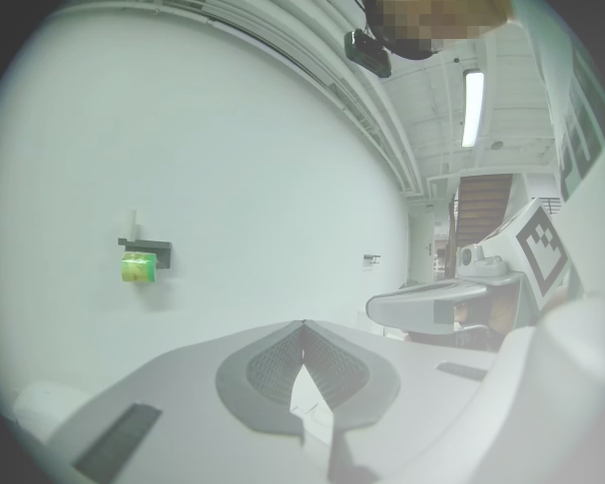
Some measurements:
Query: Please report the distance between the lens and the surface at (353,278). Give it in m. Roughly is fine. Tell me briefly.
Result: Estimated at 1.4 m.
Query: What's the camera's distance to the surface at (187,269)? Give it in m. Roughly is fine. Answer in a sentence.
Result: That's 0.5 m.
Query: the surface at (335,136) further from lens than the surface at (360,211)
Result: No
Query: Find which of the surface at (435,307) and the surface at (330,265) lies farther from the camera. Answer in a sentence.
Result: The surface at (330,265) is the farther one.
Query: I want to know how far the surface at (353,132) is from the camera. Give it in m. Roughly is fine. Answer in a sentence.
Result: That's 1.5 m.
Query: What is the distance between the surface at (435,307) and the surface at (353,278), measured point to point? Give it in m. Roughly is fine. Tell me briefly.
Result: Best guess: 1.4 m.
